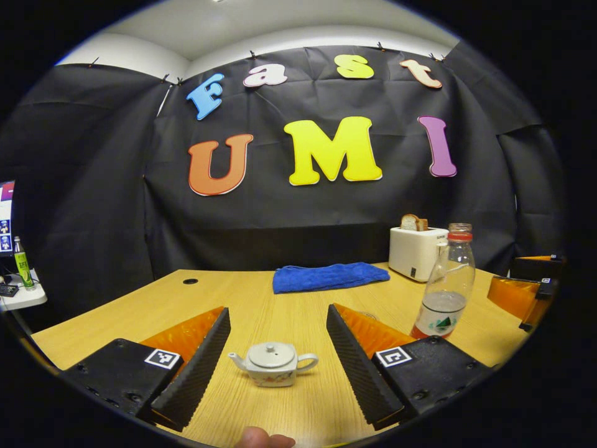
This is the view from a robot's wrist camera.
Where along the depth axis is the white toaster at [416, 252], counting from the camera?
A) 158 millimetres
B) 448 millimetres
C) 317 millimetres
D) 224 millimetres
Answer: B)
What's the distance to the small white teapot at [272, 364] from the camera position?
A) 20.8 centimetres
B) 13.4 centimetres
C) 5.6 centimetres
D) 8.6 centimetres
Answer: B)
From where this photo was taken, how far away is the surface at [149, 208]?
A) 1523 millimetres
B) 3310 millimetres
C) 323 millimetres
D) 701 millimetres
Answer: D)
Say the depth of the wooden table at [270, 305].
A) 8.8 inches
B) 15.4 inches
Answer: B)
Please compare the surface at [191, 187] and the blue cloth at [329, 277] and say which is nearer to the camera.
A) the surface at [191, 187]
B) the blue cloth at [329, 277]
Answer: B)
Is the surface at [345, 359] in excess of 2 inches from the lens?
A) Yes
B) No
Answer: A)
